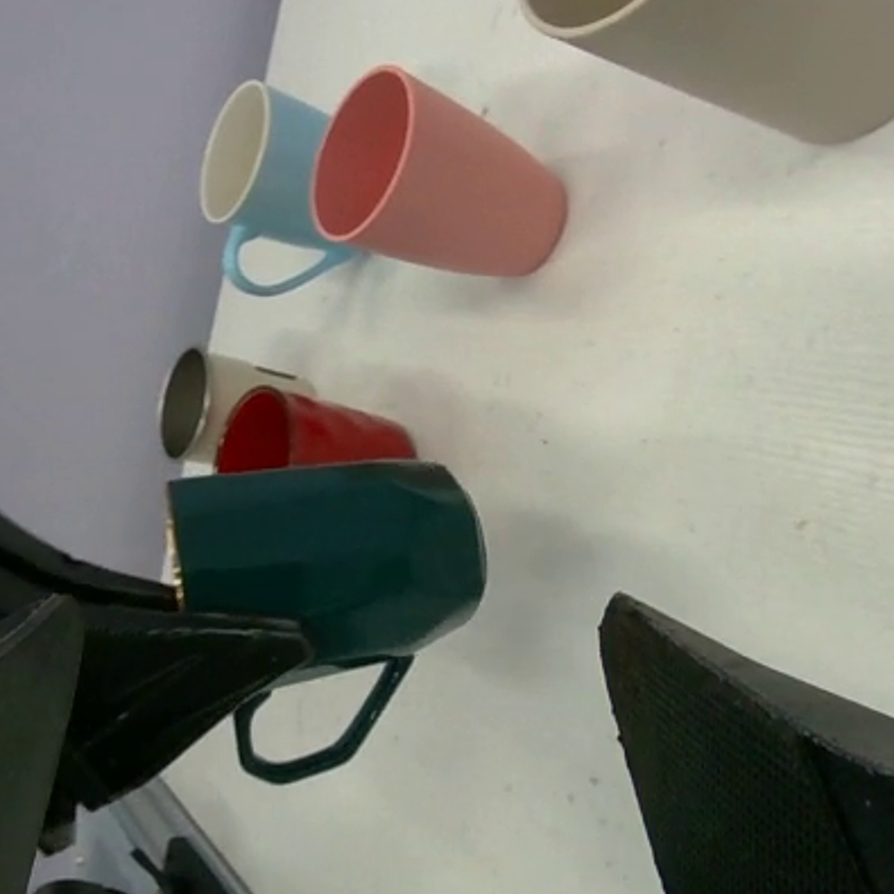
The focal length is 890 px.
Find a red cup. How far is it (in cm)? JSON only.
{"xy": [297, 428], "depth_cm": 44.6}
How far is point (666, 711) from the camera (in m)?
0.116
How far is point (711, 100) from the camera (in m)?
0.294
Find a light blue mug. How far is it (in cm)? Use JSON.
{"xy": [268, 134], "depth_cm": 48.0}
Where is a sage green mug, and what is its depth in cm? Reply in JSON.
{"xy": [358, 553], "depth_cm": 29.9}
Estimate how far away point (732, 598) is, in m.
0.327
